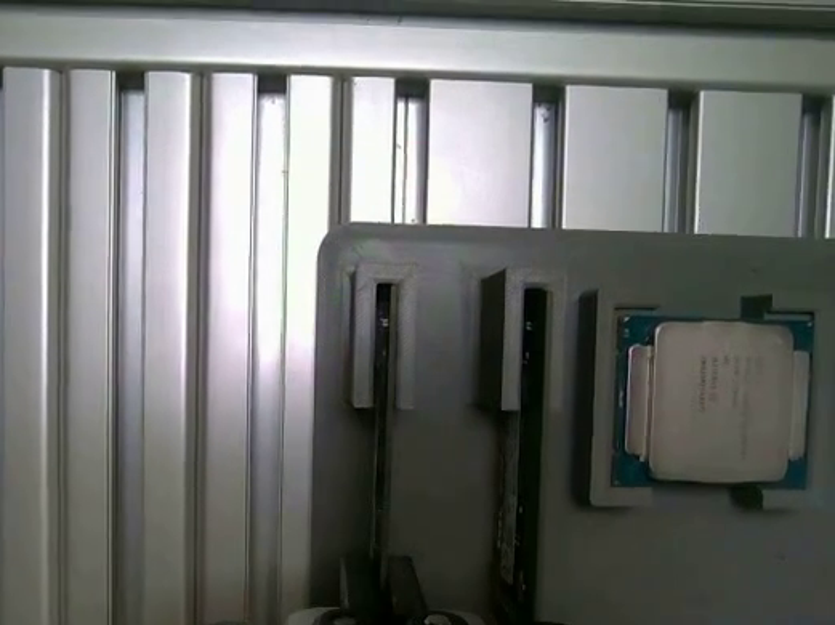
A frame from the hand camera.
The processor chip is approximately 2.0 inches in width.
